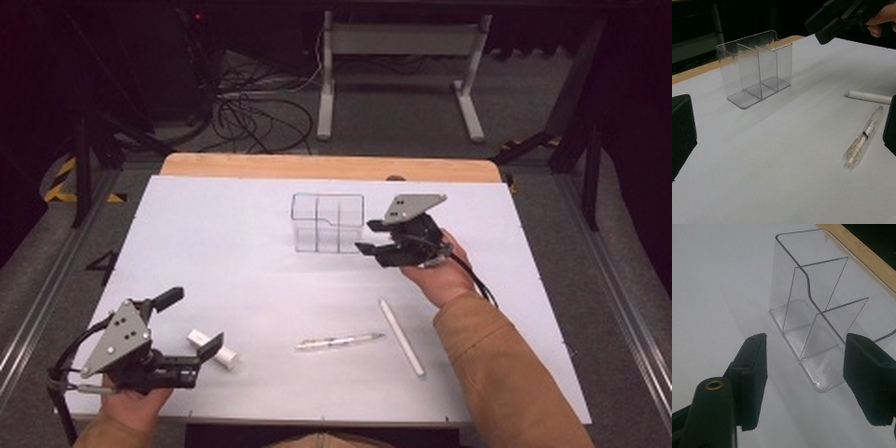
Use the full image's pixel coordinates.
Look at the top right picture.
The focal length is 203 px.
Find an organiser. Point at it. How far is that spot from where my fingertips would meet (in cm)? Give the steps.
Where the fingertips would meet: at (792, 115), depth ≈ 11.2 cm
Organiser: at (757, 67), depth ≈ 34.6 cm
Forward = object depth - fingertip depth = 34.6 - 11.2 = 23.4 cm
Right of the fingertips ≈ -4.0 cm
Down from the fingertips ≈ -7.8 cm
Total distance = √(forward² + right² + down²) = √(23.4² + (-4.0)² + (-7.8)²) = 25.0 cm
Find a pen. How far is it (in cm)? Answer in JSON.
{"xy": [862, 137], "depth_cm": 28.7}
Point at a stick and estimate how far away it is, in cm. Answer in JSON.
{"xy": [875, 97], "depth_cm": 35.4}
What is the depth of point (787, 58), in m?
0.384
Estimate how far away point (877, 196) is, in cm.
21.6
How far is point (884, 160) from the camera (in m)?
0.255
